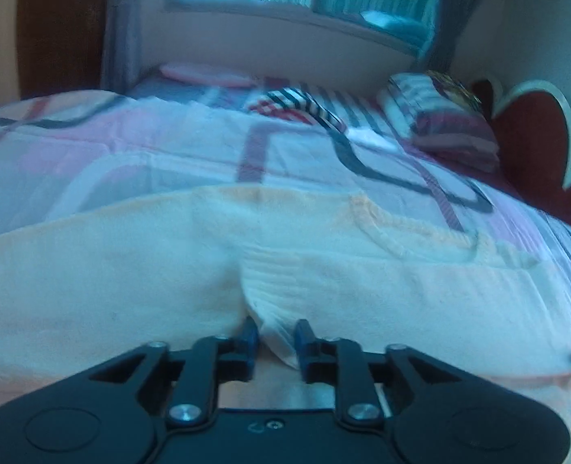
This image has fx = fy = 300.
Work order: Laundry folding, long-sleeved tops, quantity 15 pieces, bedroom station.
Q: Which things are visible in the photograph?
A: Black gripper, pale garment, bed with patterned bedding, pillows, window, curtains, red headboard
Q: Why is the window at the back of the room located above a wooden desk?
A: The window is not above a wooden desk; it is above the far side of a bed.
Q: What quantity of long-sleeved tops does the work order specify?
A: 15 pieces
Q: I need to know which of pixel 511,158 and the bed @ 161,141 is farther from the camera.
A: pixel 511,158
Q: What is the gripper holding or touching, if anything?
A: A fold of pale cloth
